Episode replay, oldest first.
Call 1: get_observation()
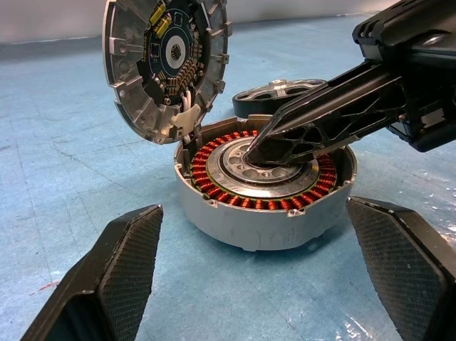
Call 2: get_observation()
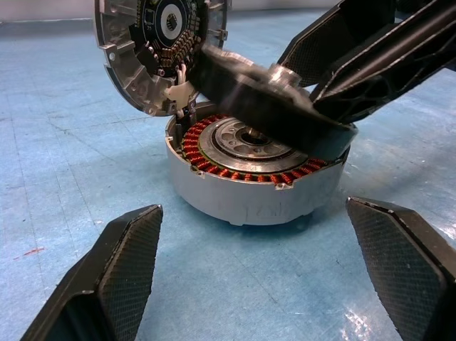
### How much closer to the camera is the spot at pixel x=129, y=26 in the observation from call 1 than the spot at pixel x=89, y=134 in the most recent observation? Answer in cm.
9 cm.

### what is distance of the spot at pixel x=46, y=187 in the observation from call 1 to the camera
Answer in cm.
~18 cm.

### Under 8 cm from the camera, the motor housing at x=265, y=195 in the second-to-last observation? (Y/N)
N.

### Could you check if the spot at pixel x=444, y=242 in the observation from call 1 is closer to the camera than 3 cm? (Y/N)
N.

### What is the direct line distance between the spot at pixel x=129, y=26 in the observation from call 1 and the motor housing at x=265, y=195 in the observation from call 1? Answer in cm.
~9 cm.

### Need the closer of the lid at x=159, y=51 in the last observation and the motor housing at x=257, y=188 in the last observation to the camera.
The motor housing.

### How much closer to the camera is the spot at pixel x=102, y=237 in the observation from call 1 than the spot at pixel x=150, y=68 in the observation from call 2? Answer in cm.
6 cm.

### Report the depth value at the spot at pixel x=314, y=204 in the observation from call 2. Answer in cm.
~13 cm.

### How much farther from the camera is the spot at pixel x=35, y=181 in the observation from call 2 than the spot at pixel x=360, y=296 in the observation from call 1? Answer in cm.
4 cm.

